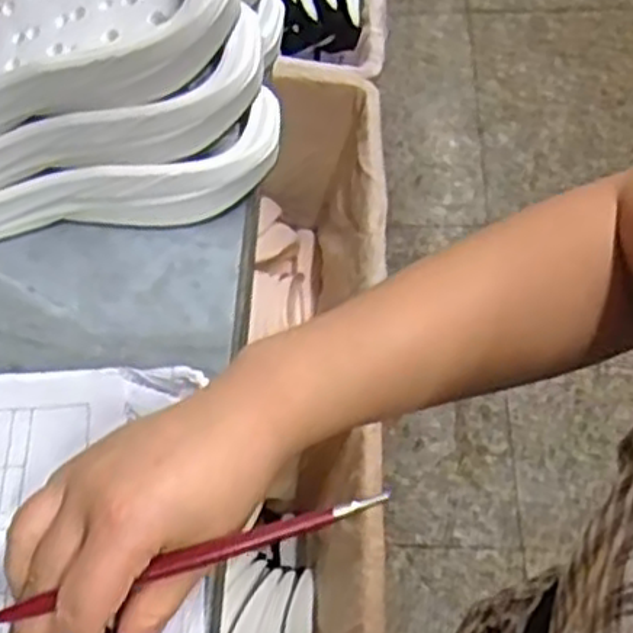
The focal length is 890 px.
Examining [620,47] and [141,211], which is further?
[620,47]

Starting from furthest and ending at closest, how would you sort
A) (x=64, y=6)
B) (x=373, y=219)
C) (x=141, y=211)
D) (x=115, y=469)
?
(x=373, y=219), (x=141, y=211), (x=64, y=6), (x=115, y=469)

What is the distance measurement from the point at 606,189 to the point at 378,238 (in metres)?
0.674

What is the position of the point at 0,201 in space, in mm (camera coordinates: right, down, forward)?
(-181, -66, 497)

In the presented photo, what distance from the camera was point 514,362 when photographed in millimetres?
407

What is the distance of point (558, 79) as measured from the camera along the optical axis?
1.962 meters

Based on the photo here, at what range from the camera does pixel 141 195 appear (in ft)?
1.646

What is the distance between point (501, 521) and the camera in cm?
141.4

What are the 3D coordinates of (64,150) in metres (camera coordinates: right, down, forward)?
(-0.137, -0.090, 0.473)

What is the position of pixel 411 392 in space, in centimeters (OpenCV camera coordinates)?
(4.1, 3.3, 39.8)

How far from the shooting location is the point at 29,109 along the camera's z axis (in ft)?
1.478

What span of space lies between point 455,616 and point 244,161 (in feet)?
3.326

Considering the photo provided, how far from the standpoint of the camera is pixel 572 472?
4.715 feet

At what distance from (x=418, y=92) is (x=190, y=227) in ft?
5.060

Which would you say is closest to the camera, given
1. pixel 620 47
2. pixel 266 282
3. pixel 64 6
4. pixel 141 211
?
pixel 64 6

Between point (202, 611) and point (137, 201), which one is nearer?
point (202, 611)

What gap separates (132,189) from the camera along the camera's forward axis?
49.6 cm

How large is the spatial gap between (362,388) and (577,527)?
3.653 feet

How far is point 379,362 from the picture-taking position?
38.6 cm

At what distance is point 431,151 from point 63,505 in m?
1.573

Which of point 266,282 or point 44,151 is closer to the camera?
point 44,151

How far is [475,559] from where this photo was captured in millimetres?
1389

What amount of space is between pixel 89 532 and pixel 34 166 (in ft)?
0.742
